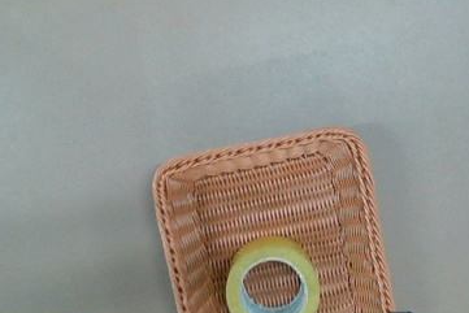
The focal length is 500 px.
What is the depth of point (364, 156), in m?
0.55
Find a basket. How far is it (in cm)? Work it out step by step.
Location: (303, 186)
Endpoints: (177, 305), (386, 265)
Size in the image = √((386 - 177)² + (305 - 265)²) = 213 px
True size ≈ 24.3 cm
Depth = focal length × true size / size in the image = 500 × 24.3 / 213 = 57.0 cm
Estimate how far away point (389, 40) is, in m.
0.61
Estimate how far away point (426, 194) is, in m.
0.63
